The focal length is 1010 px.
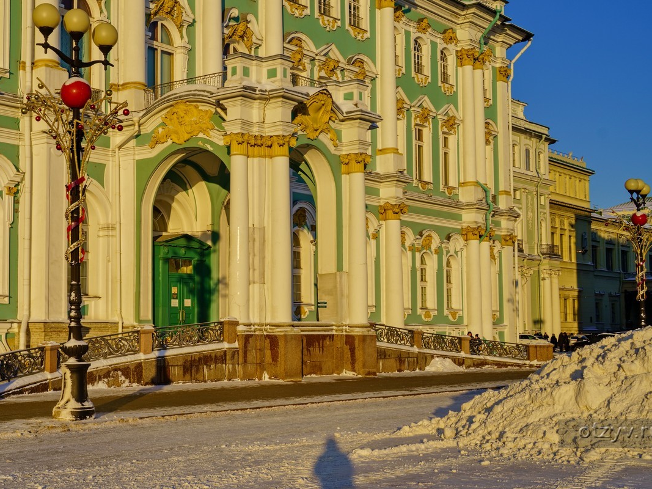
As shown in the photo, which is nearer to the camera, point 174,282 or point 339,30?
point 174,282

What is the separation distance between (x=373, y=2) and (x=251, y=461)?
26872 mm

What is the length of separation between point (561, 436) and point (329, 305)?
1518 centimetres

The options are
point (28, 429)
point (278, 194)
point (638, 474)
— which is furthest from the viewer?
point (278, 194)

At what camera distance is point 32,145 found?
77.2ft

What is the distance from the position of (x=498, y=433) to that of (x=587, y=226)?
2270 inches

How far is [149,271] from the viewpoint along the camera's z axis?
25.7m

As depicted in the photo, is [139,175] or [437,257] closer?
[139,175]

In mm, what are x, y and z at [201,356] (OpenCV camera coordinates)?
(-2778, 2499, 22516)

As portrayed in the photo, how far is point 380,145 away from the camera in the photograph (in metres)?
34.7

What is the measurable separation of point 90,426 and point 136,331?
738 centimetres

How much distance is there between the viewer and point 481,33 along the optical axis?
41.2m

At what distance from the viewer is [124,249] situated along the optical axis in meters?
25.3

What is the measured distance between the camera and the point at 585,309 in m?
67.1

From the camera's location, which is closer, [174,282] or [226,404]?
[226,404]

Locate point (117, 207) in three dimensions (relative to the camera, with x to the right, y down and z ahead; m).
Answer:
(-5.26, -0.93, 25.41)

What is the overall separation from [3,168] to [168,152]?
13.1 feet

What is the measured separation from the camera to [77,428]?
13789 mm

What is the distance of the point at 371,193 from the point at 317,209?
7.48 metres

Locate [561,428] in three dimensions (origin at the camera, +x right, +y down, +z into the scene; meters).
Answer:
(2.70, 2.11, 11.60)

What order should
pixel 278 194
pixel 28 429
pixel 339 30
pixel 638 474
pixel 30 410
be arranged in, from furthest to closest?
1. pixel 339 30
2. pixel 278 194
3. pixel 30 410
4. pixel 28 429
5. pixel 638 474

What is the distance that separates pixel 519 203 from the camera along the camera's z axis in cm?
5694

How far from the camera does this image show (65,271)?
23633mm
